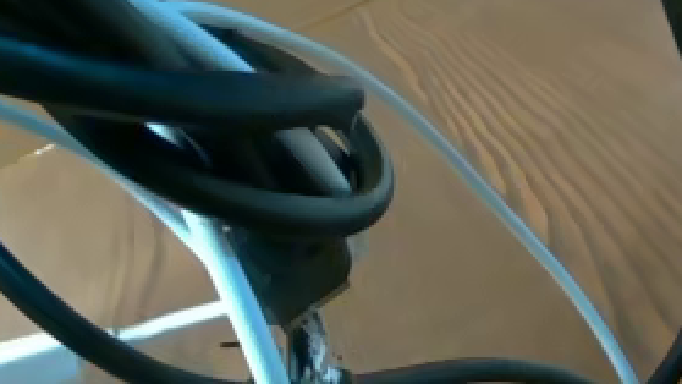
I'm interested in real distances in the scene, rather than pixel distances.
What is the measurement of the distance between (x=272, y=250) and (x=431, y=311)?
0.34m

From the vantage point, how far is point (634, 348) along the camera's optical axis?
14.42 inches

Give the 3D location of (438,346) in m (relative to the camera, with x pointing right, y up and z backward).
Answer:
(0.049, -0.078, -0.411)

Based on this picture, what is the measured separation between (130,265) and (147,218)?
6.1 centimetres

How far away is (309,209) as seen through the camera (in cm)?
10.2

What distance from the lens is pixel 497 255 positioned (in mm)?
453

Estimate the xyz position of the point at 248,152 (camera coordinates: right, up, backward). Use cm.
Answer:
(-1.1, 0.5, -9.7)

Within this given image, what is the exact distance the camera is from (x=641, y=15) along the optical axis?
62.5 cm

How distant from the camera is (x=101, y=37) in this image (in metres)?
0.08

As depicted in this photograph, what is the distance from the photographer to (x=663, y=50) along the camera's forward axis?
57.1cm

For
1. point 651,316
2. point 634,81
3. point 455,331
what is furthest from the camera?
point 634,81

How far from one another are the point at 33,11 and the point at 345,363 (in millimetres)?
366

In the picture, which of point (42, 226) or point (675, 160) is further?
point (42, 226)

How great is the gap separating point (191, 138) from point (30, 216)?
712 millimetres

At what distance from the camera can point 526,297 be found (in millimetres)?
417

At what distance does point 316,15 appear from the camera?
0.89 metres

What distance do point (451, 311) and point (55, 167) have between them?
54.7cm

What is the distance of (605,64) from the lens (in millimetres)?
582

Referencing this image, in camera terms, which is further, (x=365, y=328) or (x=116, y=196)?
(x=116, y=196)

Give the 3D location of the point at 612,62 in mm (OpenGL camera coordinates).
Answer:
(194, 94, -581)

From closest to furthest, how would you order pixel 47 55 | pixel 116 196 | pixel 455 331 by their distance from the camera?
1. pixel 47 55
2. pixel 455 331
3. pixel 116 196

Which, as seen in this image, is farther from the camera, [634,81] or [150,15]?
[634,81]

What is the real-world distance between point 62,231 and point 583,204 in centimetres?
44.8
